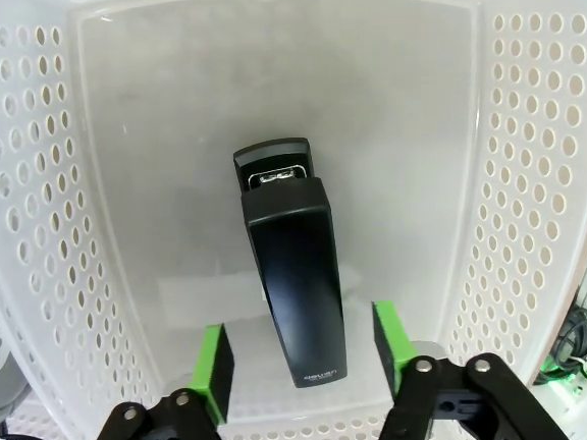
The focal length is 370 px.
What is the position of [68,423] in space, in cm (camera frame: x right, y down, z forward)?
(-9.3, 8.4, 11.7)

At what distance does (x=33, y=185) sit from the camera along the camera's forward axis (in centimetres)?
10.9

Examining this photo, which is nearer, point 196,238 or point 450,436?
point 196,238

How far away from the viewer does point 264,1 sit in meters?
0.133

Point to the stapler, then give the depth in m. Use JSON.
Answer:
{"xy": [291, 275], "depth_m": 0.124}

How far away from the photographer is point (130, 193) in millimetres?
158

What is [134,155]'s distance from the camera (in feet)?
0.496

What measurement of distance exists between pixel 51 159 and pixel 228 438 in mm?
206

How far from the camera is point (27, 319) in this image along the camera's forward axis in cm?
10.0

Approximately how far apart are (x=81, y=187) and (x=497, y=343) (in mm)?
218

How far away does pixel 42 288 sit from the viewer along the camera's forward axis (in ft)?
0.365

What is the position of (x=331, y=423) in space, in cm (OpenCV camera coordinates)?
(2.7, 14.2, 23.1)

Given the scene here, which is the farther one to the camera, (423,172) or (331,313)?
(423,172)

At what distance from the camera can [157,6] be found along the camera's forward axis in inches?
5.00

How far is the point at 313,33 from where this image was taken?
141mm

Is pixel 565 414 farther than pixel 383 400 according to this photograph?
Yes

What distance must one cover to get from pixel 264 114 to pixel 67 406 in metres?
0.147

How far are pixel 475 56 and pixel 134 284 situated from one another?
0.671 feet
